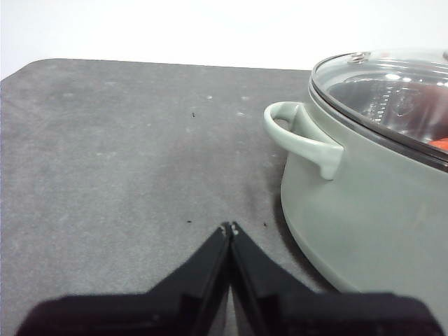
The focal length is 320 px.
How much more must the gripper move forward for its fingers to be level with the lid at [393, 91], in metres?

0.210 metres along the approach axis.

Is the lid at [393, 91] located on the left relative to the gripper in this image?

No

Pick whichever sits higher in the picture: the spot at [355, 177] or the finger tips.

In the picture, the spot at [355, 177] appears higher than the finger tips.

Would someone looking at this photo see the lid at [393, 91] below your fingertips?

No.

